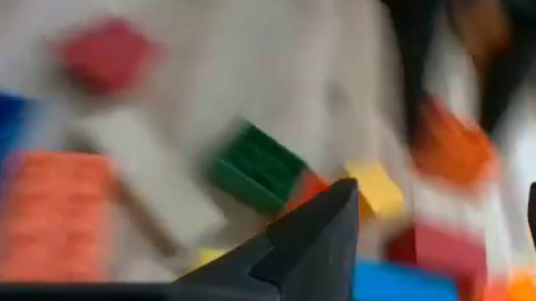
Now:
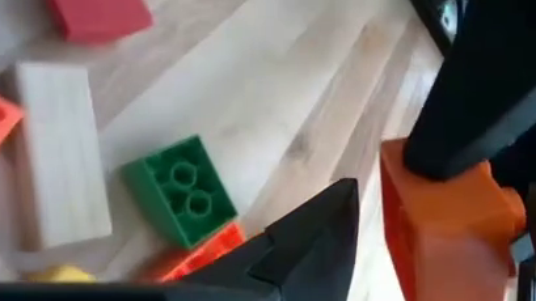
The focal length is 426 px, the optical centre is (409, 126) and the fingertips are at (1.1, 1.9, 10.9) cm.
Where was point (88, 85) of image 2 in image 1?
[145, 120]
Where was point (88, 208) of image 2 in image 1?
[197, 209]
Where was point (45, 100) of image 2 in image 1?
[118, 142]
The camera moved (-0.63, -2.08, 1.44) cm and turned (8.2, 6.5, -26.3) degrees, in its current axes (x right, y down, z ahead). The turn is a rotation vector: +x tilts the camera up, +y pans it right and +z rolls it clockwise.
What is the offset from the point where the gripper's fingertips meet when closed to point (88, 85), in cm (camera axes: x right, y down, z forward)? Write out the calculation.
In image 1: (145, 120)
Lens distortion: small
Corrected for the turn = (145, 120) rotated by (-8.2, -6.5, 26.3) degrees = (97, 45)
Disparity in y = 45 − 85 = -40 px
Pixels from centre = 45 − 126 = -81 px
Depth = (focal length × move down − pixels from centre × move ahead) ÷ disparity = (426 × (-2.08) − (-81) × 1.44) ÷ (-40) = (-886.08 − (-116.64)) ÷ (-40) = -769.44 ÷ (-40) = 19.2 cm
Right of the camera ≈ -14.7 cm
Down from the camera ≈ -1.9 cm
Offset = (right, down, depth) − fingertips = (-14.7, -1.9, 19.2) − (1.1, 1.9, 10.9) = (-15.8, -3.8, 8.3) cm
Is that point where the fingertips would close? no
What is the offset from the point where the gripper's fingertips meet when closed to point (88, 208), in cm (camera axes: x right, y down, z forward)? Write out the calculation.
In image 1: (197, 209)
Lens distortion: small
Corrected for the turn = (197, 209) rotated by (-8.2, -6.5, 26.3) degrees = (97, 155)
Disparity in y = 155 − 208 = -53 px
Pixels from centre = 155 − 126 = 29 px
Depth = (focal length × move down − pixels from centre × move ahead) ÷ disparity = (426 × (-2.08) − 29 × 1.44) ÷ (-53) = (-886.08 − 41.76) ÷ (-53) = -927.84 ÷ (-53) = 17.5 cm
Right of the camera ≈ -13.4 cm
Down from the camera ≈ 3.4 cm
Offset = (right, down, depth) − fingertips = (-13.4, 3.4, 17.5) − (1.1, 1.9, 10.9) = (-14.5, 1.5, 6.6) cm
Is that point where the fingertips would close? no
